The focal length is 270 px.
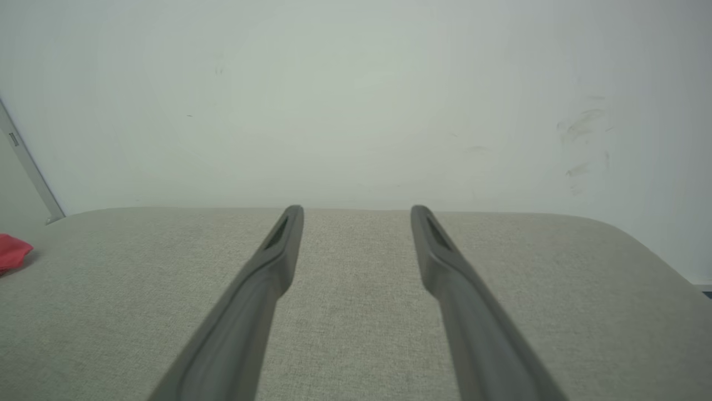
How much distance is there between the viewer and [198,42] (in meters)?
0.561

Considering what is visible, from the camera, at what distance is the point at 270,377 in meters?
0.228

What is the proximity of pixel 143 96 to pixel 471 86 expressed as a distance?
735mm

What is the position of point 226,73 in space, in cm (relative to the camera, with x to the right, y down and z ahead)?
(-27.6, -26.6, 58.0)

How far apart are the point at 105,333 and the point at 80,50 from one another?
2.320 ft

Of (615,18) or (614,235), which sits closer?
(614,235)

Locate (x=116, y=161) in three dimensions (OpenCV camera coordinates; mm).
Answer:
(-646, -98, 717)

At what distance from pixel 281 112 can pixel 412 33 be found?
30.9 cm

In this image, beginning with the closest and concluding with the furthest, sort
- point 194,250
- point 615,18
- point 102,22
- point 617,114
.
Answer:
1. point 194,250
2. point 615,18
3. point 617,114
4. point 102,22

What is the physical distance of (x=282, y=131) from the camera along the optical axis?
61.5 centimetres

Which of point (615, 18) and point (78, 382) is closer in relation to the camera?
point (78, 382)

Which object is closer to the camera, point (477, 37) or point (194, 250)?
point (194, 250)

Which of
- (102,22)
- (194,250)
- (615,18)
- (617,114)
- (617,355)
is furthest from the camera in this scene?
(102,22)

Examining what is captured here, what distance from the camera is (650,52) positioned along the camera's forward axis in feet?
1.503

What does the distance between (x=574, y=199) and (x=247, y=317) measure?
0.729 m

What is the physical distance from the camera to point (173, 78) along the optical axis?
1.971 feet

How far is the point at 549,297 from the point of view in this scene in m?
0.288

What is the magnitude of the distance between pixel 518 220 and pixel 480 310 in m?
0.444

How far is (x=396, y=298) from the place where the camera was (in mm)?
295

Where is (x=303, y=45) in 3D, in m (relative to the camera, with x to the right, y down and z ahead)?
(-0.102, -0.300, 0.537)

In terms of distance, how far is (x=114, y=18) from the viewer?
56.4 centimetres

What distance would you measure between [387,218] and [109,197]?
2.738 ft

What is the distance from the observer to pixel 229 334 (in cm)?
6.2
